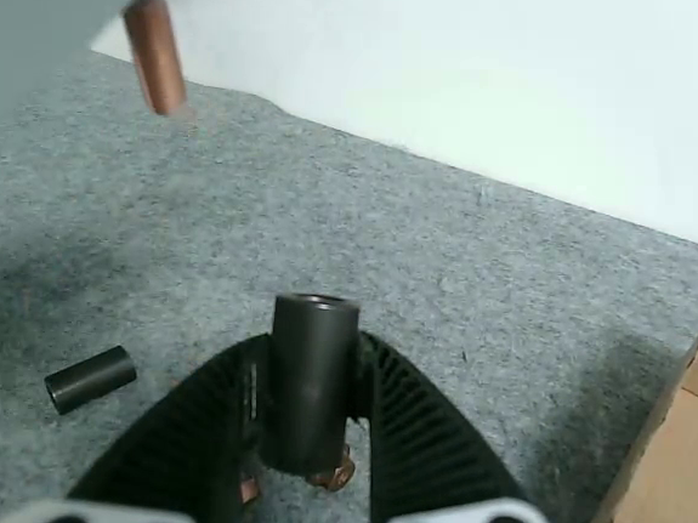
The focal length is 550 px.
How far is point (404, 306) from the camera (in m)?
0.310
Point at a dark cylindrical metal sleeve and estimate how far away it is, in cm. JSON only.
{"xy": [94, 377], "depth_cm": 23.4}
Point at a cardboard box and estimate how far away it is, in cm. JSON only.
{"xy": [659, 495], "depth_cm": 23.0}
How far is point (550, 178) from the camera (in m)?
0.433
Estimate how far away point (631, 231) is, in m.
0.405
